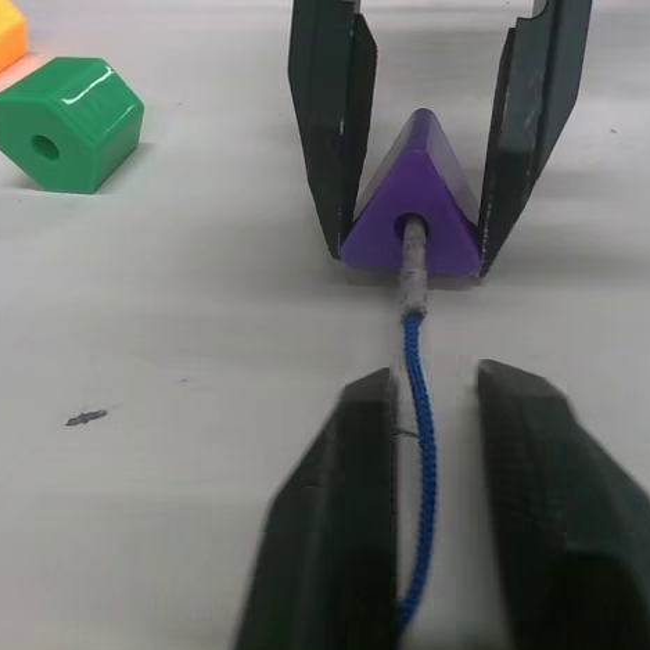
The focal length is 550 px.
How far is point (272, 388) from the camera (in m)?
0.110
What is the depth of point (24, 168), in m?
0.158
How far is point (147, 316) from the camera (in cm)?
12.6
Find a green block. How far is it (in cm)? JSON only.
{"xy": [65, 122], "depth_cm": 14.5}
